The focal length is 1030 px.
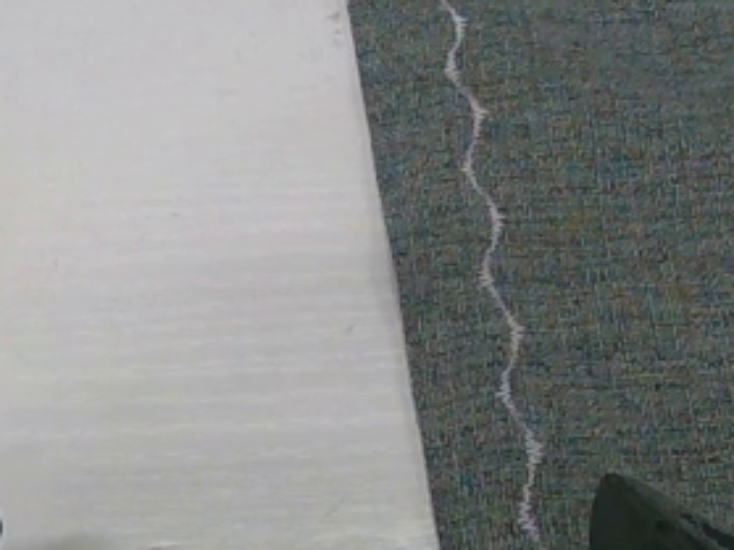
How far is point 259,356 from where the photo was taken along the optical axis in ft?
0.621

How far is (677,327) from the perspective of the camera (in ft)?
0.630

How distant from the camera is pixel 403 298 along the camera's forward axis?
0.637 ft

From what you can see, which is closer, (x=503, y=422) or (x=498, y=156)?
(x=503, y=422)

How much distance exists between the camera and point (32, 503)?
177 millimetres

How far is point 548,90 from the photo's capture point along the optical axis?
0.701ft

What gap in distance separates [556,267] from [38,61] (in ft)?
0.376

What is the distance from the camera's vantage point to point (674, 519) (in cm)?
11.9

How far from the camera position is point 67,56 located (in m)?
0.217

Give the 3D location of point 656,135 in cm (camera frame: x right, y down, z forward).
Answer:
(5.7, -2.7, 21.0)

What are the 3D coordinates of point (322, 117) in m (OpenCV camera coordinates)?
(-0.009, -0.031, 0.211)

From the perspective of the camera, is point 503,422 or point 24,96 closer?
point 503,422

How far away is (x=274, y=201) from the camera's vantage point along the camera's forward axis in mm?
203

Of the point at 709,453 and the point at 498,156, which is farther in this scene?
the point at 498,156

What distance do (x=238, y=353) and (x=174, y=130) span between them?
0.165ft

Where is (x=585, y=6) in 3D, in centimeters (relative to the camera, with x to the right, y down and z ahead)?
(4.5, -5.5, 22.3)

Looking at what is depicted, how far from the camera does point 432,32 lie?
220 millimetres

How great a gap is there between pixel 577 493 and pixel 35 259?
110mm

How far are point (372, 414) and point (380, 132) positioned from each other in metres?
0.059

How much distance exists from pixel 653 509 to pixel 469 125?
4.11 inches

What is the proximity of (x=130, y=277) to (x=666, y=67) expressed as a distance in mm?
116
